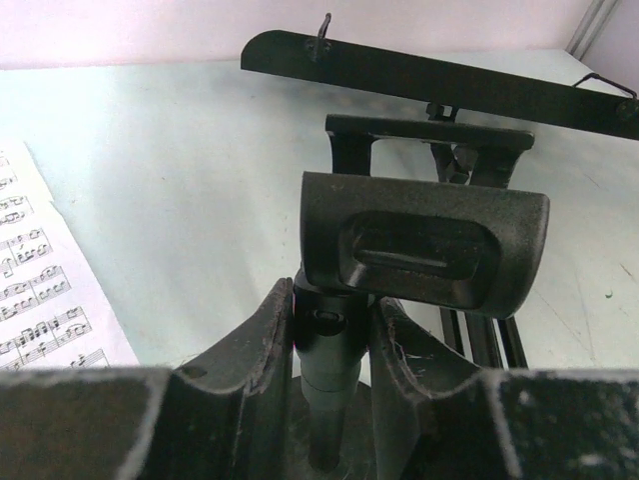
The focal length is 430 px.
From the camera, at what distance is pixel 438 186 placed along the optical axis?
0.286 feet

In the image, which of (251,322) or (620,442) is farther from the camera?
(251,322)

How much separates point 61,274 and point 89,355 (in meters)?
0.075

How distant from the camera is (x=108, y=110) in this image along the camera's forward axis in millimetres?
458

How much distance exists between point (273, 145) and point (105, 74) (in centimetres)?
21.6

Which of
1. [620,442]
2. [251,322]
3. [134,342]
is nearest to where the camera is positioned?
[620,442]

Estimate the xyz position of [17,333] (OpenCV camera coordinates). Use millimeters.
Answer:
(-198, 61, 291)

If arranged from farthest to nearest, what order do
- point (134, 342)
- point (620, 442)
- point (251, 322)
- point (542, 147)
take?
point (542, 147) > point (134, 342) > point (251, 322) > point (620, 442)

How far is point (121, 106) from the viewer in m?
0.464

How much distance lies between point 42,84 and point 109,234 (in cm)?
23.5

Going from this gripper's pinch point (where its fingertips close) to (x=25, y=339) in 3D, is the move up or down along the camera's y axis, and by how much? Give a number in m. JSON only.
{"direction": "down", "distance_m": 0.047}

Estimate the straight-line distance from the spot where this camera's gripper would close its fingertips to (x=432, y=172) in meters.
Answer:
0.347

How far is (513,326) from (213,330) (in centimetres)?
21.7

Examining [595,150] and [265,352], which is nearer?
[265,352]

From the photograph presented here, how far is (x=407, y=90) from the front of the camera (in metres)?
0.363

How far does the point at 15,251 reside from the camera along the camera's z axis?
13.06 inches

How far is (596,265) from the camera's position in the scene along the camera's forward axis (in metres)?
0.405

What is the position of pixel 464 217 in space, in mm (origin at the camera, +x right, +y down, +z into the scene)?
(29, -5, 84)

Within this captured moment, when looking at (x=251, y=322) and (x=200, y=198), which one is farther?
(x=200, y=198)

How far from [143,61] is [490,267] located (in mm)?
554

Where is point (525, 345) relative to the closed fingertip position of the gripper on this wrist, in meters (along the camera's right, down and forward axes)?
(0.159, 0.066, 0.185)

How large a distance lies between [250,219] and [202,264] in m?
0.062

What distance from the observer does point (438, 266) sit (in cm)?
9.0

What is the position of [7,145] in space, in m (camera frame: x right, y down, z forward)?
(-0.280, -0.085, 0.400)

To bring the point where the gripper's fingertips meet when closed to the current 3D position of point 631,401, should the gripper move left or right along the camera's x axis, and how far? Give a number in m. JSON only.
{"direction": "right", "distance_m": 0.017}

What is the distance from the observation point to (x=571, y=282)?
0.386m

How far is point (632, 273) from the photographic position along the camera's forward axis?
0.403 meters
